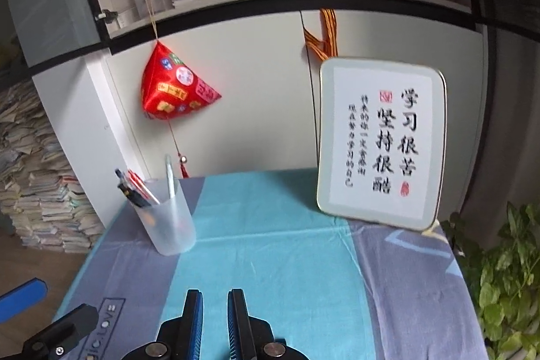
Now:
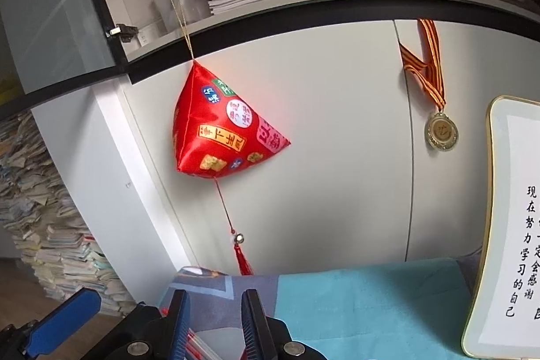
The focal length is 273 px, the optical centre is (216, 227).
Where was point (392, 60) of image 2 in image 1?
[297, 39]
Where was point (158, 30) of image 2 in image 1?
[133, 15]
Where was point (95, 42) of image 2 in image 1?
[86, 23]
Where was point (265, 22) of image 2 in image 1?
[208, 14]
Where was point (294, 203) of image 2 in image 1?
[225, 139]
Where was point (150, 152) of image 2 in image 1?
[122, 104]
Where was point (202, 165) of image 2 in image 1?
[158, 107]
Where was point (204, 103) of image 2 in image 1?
[162, 69]
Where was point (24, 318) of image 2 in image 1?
[3, 268]
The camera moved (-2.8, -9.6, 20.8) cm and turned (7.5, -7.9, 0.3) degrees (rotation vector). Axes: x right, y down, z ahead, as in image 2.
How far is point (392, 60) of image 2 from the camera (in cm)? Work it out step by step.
Same point in image 1: (297, 39)
Lens distortion: too large to triangulate
Estimated depth ≈ 30.2 cm
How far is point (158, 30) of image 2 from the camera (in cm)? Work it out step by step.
Same point in image 1: (133, 15)
Lens distortion: too large to triangulate
Estimated depth ≈ 46.3 cm
